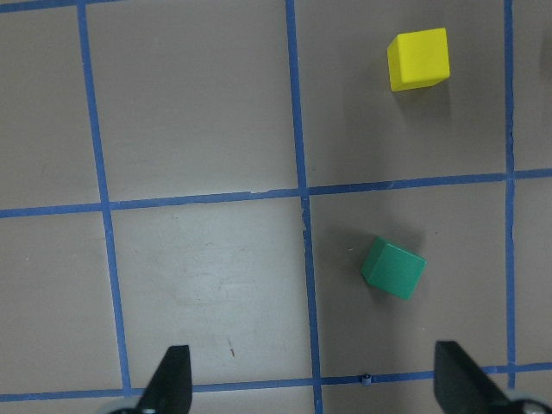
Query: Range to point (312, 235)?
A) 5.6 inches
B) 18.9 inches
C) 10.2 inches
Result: B
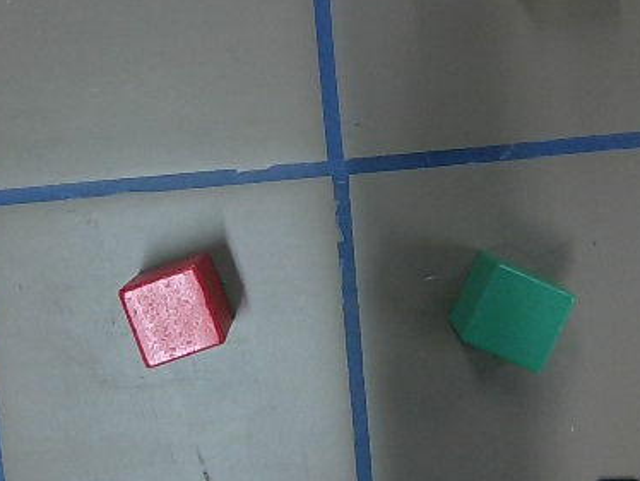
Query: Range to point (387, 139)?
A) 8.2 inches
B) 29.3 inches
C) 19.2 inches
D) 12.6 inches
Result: C
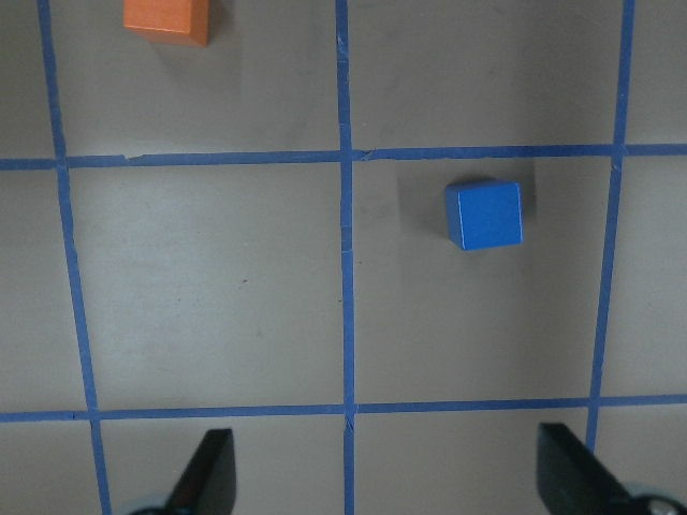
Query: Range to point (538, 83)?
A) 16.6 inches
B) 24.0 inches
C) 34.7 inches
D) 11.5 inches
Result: A
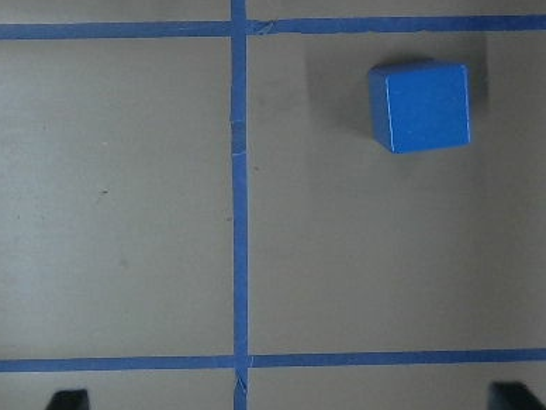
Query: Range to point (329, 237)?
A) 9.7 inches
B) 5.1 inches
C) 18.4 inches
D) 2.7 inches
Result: C
